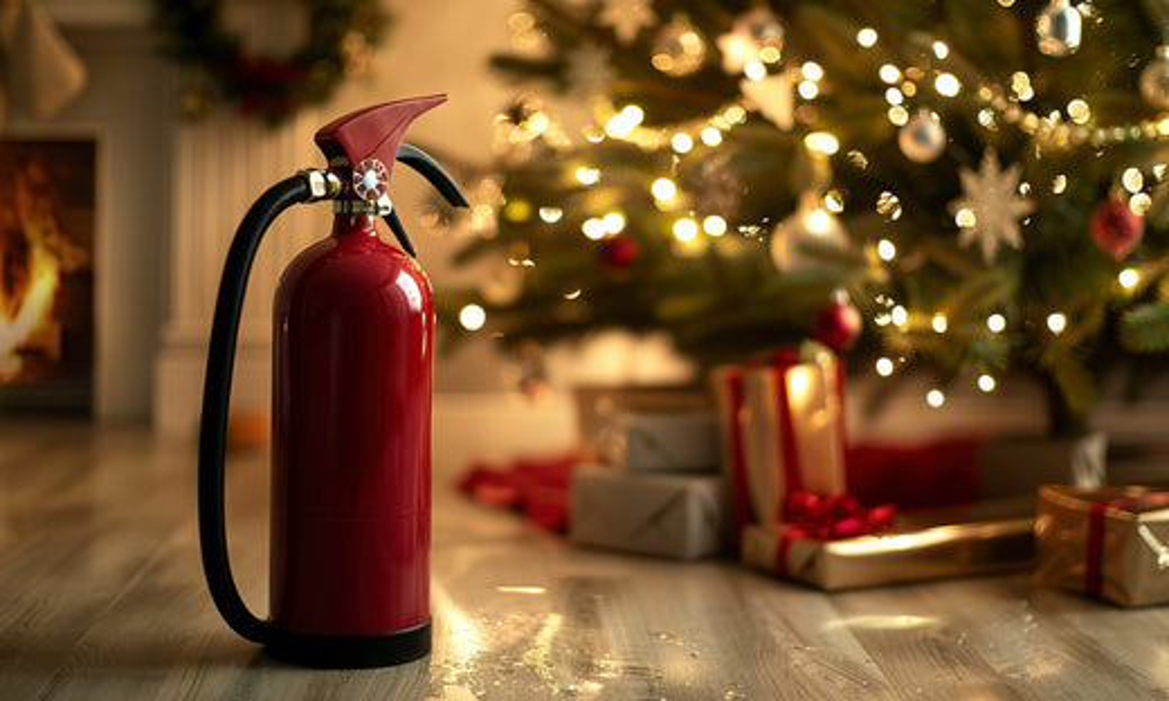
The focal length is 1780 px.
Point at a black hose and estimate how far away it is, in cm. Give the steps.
Position in the image: (221, 401)
Opposite edges: (230, 625), (275, 185)
Span in the image = √((275 − 230)² + (625 − 185)²) = 442 px
Physical span ≈ 39.9 cm
Distance from the camera = focal length × physical span ÷ span in the image = 1780 × 39.9 ÷ 442 = 160.7 cm
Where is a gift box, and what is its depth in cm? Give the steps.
Position in the image: (898, 547)
Opposite edges: (742, 560), (1032, 535)
Span in the image = √((1032 − 742)² + (560 − 535)²) = 291 px
Physical span ≈ 33.4 cm
Distance from the camera = focal length × physical span ÷ span in the image = 1780 × 33.4 ÷ 291 = 204.3 cm
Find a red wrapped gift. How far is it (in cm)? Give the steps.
Position in the image: (781, 430)
Opposite edges: (765, 522), (801, 349)
Span in the image = √((801 − 765)² + (522 − 349)²) = 177 px
Physical span ≈ 21.1 cm
Distance from the camera = focal length × physical span ÷ span in the image = 1780 × 21.1 ÷ 177 = 212.2 cm
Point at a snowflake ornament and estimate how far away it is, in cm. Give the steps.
Position in the image: (990, 207)
Opposite edges: (988, 263), (992, 151)
Span in the image = √((992 − 988)² + (263 − 151)²) = 112 px
Physical span ≈ 13.1 cm
Distance from the camera = focal length × physical span ÷ span in the image = 1780 × 13.1 ÷ 112 = 208.2 cm
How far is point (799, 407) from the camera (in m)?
2.125
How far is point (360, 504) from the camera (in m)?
1.625
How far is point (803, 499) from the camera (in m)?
2.075
